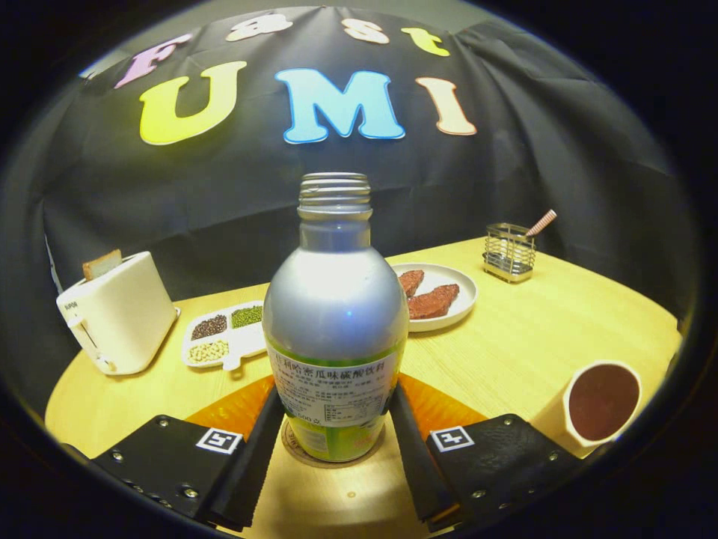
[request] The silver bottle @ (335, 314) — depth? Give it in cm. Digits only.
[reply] 8.1
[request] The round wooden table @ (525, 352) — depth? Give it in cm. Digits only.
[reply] 23.5
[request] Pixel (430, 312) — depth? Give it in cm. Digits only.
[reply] 31.8
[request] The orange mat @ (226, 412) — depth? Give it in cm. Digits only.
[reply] 8.3
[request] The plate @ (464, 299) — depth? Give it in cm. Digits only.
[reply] 35.6
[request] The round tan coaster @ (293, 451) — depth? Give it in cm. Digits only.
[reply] 13.5
